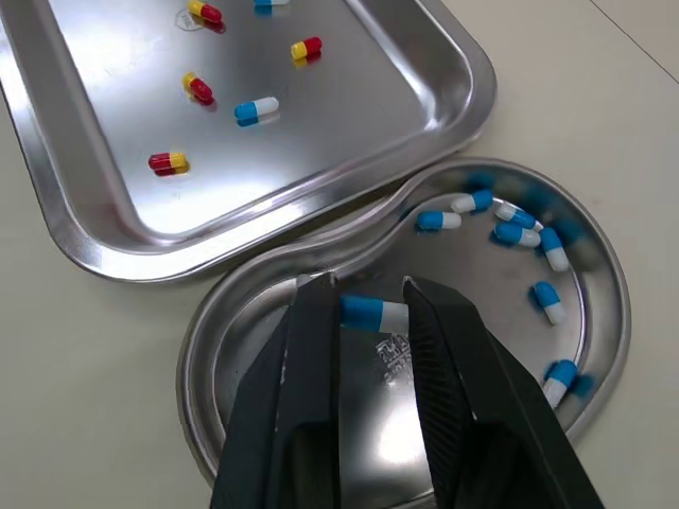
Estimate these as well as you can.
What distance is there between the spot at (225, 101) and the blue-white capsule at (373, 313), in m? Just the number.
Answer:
0.171
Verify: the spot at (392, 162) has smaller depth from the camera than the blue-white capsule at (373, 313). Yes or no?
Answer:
no
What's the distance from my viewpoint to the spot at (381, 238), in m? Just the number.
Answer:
0.189
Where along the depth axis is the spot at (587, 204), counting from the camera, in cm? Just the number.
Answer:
20.3
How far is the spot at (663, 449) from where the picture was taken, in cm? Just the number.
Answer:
16.0
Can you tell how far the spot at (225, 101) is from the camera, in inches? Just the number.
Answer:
8.8
